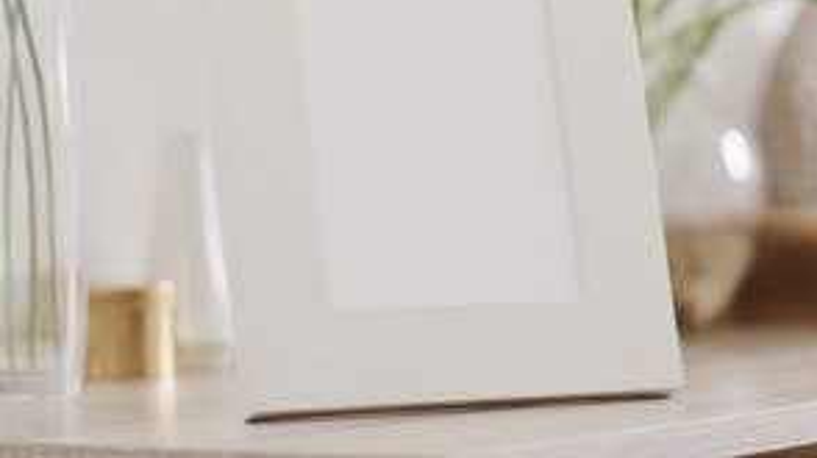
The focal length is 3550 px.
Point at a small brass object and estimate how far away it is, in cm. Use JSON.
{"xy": [131, 334], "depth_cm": 146.0}
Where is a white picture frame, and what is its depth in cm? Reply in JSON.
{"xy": [426, 109], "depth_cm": 131.8}
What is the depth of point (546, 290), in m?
1.319
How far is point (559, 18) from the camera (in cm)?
135.0
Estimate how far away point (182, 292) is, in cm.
151.5
